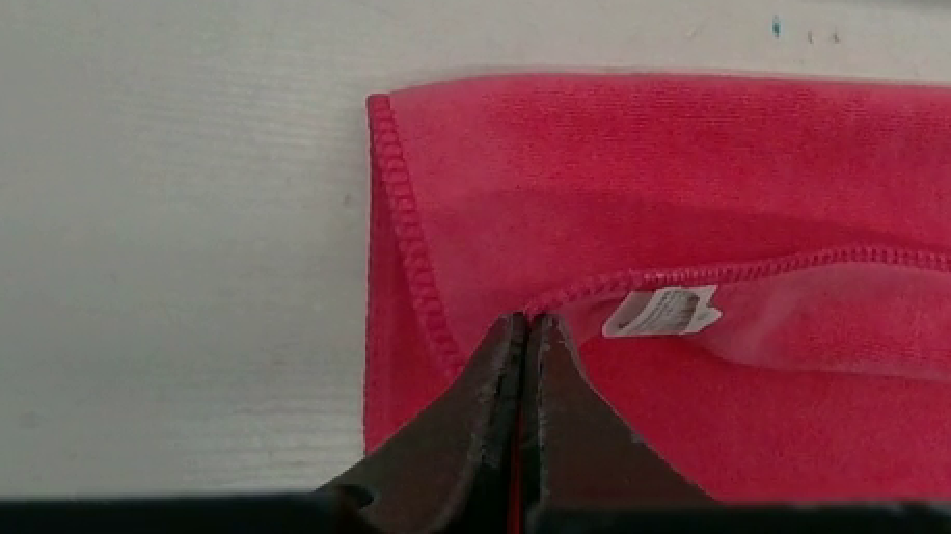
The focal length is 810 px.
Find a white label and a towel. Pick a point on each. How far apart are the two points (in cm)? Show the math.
White label: at (673, 310), depth ≈ 21.4 cm
Towel: at (835, 289), depth ≈ 22.1 cm
Difference across the image ≈ 4.5 cm
Depth difference = 22.1 − 21.4 = 0.7 cm
Total distance = √(difference across the image² + depth difference²) = √(4.5² + 0.7²) = 4.6 cm
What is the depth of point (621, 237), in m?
0.221
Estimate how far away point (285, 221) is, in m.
0.219
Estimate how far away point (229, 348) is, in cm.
21.5
